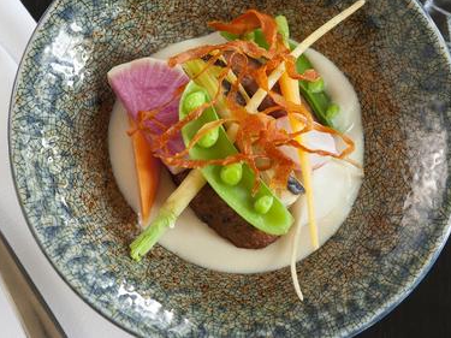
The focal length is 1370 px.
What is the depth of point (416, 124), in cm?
53.5
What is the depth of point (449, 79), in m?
0.53
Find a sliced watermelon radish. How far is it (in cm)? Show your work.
Pixel: (150, 93)
Edges: (129, 61), (184, 148)
Size in pixels = sqrt((184 - 129)^2 + (148 - 61)^2) = 103 px
Real size: about 4.0 cm
Depth = focal length * real size / size in pixels = 1370 * 4.0 / 103 = 53.2 cm
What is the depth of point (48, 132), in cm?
52.4
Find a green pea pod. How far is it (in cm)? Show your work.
Pixel: (245, 183)
Edges: (181, 96), (278, 235)
Size in pixels = sqrt((278 - 181)^2 + (235 - 96)^2) = 169 px
Real size: about 6.4 cm
Depth = focal length * real size / size in pixels = 1370 * 6.4 / 169 = 51.9 cm
